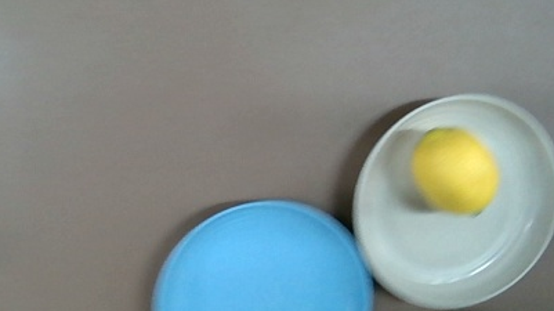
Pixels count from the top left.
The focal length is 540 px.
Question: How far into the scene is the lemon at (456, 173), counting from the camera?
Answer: 0.42 meters

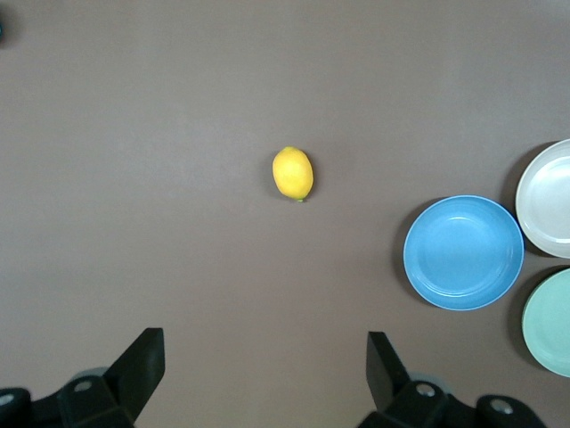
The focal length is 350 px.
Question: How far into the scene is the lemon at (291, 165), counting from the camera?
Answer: 0.55 meters

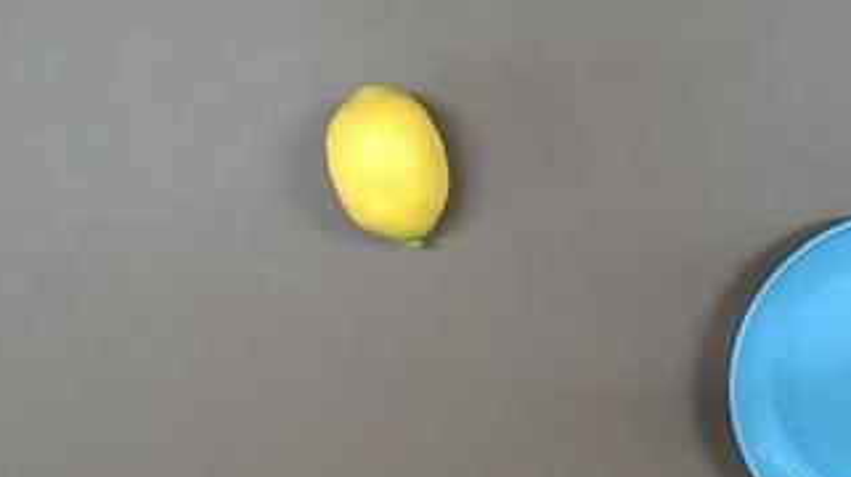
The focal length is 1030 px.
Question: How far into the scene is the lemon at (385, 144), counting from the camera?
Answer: 0.55 meters

